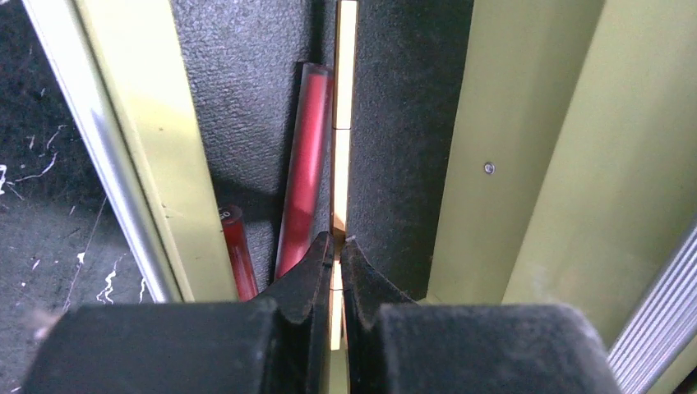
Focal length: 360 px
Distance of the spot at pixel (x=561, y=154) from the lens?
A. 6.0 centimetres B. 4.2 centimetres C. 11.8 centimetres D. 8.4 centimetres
C.
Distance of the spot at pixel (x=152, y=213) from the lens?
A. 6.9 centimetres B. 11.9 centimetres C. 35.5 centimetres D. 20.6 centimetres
A.
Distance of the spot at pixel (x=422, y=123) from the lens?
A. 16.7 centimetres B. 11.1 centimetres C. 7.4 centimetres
A.
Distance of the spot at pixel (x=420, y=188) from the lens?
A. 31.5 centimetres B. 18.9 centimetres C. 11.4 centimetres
B.
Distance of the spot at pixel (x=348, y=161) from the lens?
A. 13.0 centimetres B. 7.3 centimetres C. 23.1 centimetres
A.
